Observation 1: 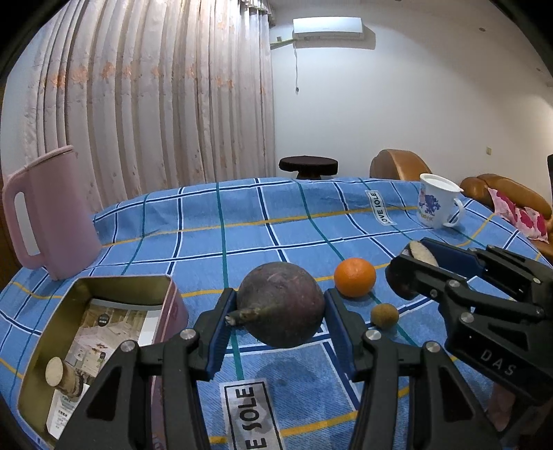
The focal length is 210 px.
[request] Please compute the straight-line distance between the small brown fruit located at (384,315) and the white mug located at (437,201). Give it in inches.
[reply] Best guess: 12.1 inches.
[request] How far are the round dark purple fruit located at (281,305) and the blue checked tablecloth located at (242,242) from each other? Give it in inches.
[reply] 9.2 inches or so.
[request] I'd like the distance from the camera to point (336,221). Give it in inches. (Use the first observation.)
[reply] The depth is 14.7 inches.
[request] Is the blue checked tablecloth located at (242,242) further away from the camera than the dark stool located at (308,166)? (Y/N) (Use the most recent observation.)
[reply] N
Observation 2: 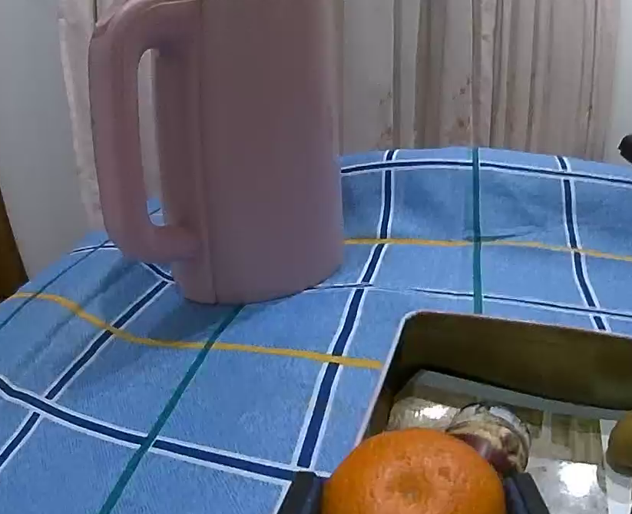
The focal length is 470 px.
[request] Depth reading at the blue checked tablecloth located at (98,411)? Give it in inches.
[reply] 8.8 inches from the camera.
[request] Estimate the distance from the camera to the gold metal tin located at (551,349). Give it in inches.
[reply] Looks like 7.3 inches.
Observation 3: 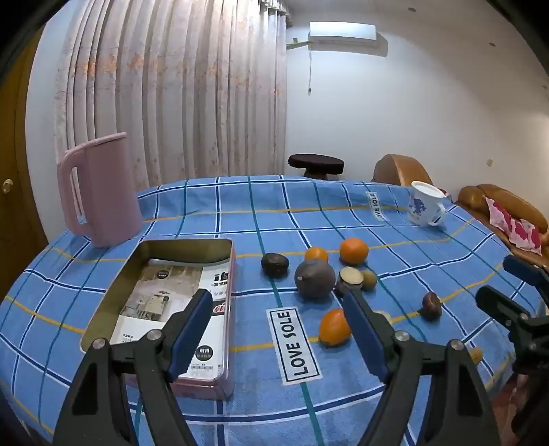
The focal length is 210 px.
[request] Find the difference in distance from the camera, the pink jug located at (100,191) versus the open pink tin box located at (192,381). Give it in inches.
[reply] by 6.5 inches
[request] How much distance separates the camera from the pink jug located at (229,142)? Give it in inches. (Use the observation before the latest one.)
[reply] Depth: 11.0 inches.
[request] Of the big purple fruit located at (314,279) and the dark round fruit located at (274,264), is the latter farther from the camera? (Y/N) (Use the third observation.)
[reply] Y
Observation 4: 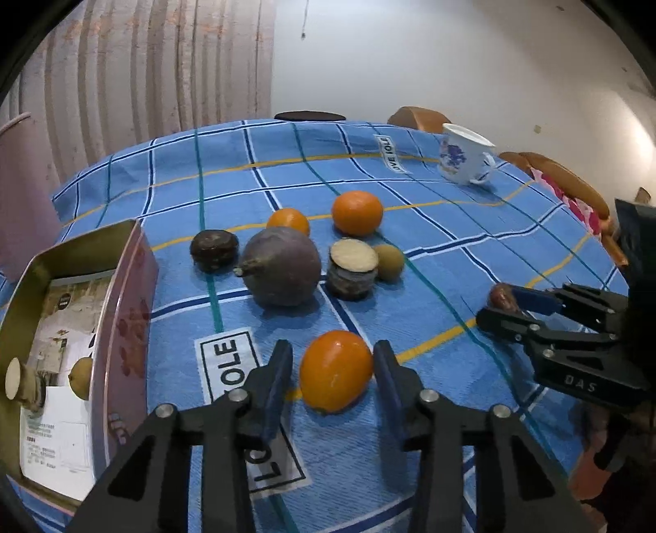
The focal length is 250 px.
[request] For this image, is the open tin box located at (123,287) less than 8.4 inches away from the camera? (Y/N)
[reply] Y
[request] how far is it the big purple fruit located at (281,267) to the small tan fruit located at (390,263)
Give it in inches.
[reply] About 3.3 inches, straight-line.
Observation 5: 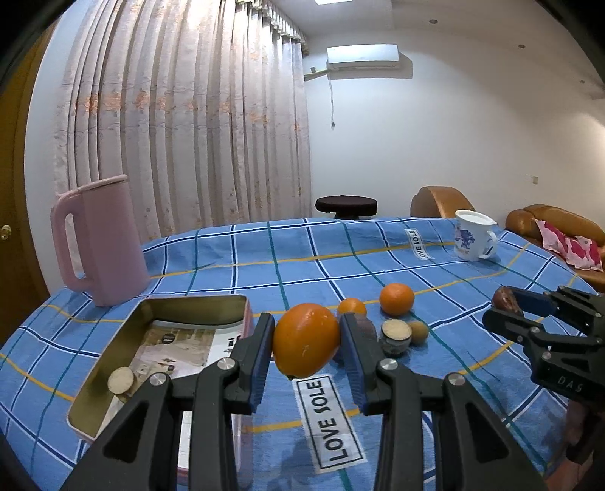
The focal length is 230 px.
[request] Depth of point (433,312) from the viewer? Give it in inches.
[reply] 10.8 inches.
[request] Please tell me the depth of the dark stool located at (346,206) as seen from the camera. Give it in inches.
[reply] About 82.9 inches from the camera.
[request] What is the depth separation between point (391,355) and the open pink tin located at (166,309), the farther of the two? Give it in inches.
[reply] My estimate is 1.5 inches.
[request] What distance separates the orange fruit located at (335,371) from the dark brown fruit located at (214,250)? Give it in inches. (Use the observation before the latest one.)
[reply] Looks like 4.8 inches.
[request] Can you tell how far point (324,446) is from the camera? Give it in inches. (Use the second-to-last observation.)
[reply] 4.0 inches, roughly.
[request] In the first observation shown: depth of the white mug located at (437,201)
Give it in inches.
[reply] The white mug located at (437,201) sits about 13.0 inches away.
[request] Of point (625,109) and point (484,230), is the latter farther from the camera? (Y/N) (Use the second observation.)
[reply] N
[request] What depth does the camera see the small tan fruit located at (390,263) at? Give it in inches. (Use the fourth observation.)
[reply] Its depth is about 7.1 inches.
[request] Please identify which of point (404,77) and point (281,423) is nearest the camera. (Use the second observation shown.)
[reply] Point (281,423) sits closer.
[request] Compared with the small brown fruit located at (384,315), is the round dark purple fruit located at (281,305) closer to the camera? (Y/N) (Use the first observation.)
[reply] Y
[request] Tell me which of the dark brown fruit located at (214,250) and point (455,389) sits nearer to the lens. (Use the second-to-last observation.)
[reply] Pretty sure it's point (455,389).
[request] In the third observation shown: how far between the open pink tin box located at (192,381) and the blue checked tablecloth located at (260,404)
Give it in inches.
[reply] Somewhere around 2.6 inches.
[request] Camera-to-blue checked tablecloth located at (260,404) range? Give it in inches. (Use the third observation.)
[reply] 5.5 inches or so.
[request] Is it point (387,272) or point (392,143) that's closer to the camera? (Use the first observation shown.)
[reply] point (387,272)
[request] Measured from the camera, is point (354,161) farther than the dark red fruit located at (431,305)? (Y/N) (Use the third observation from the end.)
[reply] Y
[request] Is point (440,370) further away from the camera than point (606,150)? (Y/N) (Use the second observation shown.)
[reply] N
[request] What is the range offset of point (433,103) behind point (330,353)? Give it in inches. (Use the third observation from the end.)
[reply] Approximately 57.5 inches.
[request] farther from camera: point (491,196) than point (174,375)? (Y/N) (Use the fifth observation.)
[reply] Y
